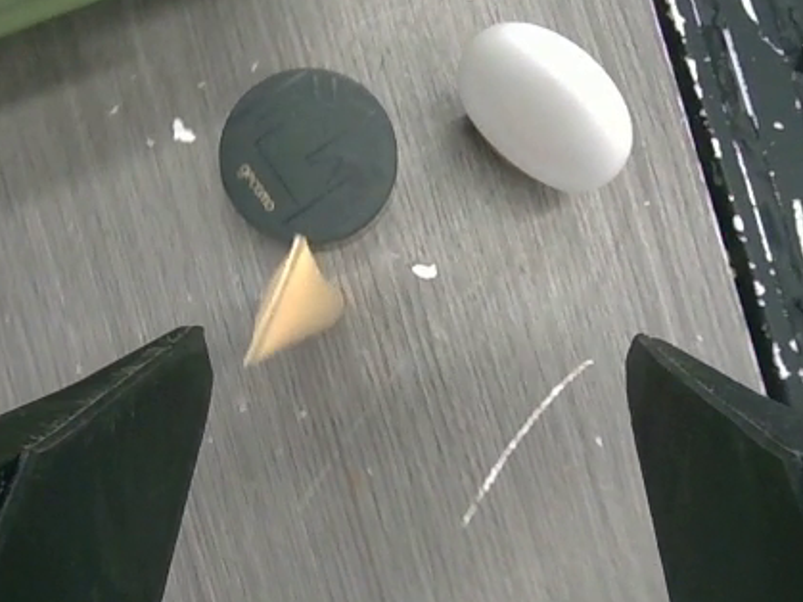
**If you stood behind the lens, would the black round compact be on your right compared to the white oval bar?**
no

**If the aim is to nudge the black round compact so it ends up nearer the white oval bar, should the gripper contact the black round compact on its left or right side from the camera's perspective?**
left

